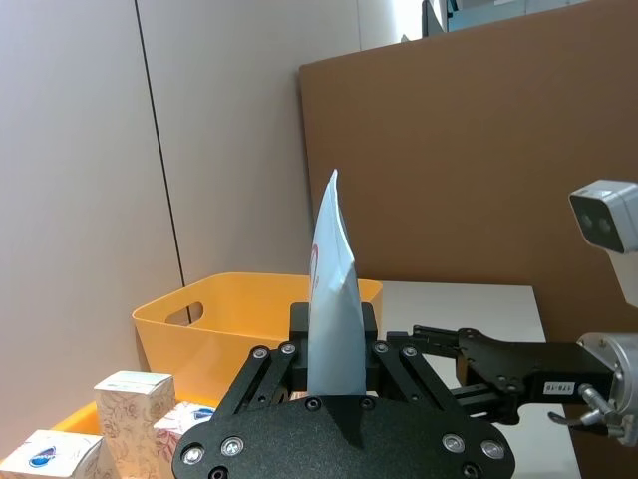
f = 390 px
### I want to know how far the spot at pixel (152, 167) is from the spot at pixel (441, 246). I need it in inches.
roughly 23.0 in

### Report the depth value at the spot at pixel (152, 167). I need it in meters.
roughly 0.540 m

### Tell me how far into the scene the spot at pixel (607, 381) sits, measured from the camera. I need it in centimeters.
roughly 26.5 cm

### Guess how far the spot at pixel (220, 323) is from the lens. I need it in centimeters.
roughly 65.3 cm

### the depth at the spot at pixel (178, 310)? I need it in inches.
roughly 22.9 in

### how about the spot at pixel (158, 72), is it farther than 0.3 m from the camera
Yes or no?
yes

